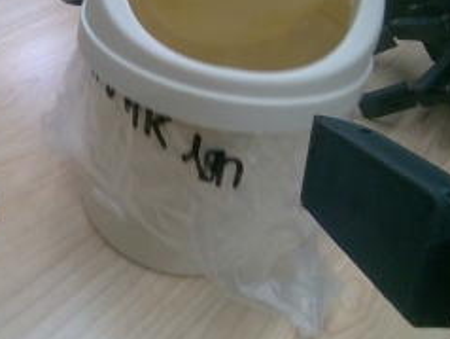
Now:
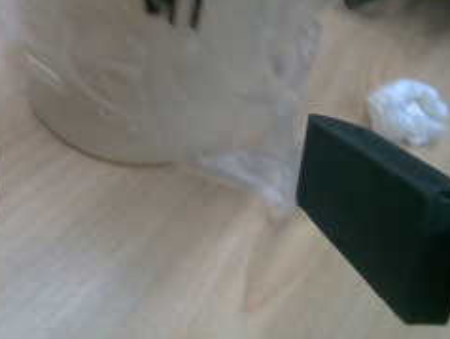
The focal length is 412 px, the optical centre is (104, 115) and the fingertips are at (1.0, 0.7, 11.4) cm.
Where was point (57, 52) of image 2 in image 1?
[122, 192]
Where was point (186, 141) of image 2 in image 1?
[226, 267]
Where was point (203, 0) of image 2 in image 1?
[243, 170]
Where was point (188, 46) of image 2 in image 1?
[230, 200]
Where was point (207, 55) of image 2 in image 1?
[244, 205]
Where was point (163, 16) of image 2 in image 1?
[212, 181]
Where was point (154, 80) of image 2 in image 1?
[202, 225]
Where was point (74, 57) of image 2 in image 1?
[137, 199]
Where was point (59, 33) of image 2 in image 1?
[126, 180]
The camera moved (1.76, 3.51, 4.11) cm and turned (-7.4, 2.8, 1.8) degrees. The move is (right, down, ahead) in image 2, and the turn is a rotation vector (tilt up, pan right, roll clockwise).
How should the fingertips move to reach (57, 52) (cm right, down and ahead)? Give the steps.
In image 1: (122, 192)
Lens distortion: small
With the camera's turn undone = (122, 192) rotated by (7.4, -2.8, -1.8) degrees = (103, 138)
Shift in y = 138 - 52 = 86 px
Pixels from centre = 138 - 115 = 23 px
Depth = (focal length × move down - pixels from centre × move ahead) / shift = (412 × 3.51 - 23 × 4.11) / 86 = (1446.12 - 94.53) / 86 = 1351.59 / 86 = 15.7 cm
Right of the camera = (x - centre x) × depth / focal length = (57 - 104) × 15.7 / 412 = -1.8 cm
Down from the camera = (y - centre y) × depth / focal length = (52 - 115) × 15.7 / 412 = -2.4 cm
Offset = (right, down, depth) - fingertips = (-1.8, -2.4, 15.7) - (1.0, 0.7, 11.4) = (-2.8, -3.1, 4.3) cm
If I closed now, would that point be between the fingertips? no
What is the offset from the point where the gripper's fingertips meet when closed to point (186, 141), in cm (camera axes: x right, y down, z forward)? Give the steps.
In image 1: (226, 267)
Lens distortion: small
With the camera's turn undone = (226, 267) rotated by (7.4, -2.8, -1.8) degrees = (204, 204)
Shift in y = 204 - 141 = 63 px
Pixels from centre = 204 - 115 = 89 px
Depth = (focal length × move down - pixels from centre × move ahead) / shift = (412 × 3.51 - 89 × 4.11) / 63 = (1446.12 - 365.79) / 63 = 1080.33 / 63 = 17.1 cm
Right of the camera = (x - centre x) × depth / focal length = (186 - 104) × 17.1 / 412 = 3.4 cm
Down from the camera = (y - centre y) × depth / focal length = (141 - 115) × 17.1 / 412 = 1.1 cm
Offset = (right, down, depth) - fingertips = (3.4, 1.1, 17.1) - (1.0, 0.7, 11.4) = (2.4, 0.4, 5.7) cm
If I closed now, would that point be between the fingertips? no
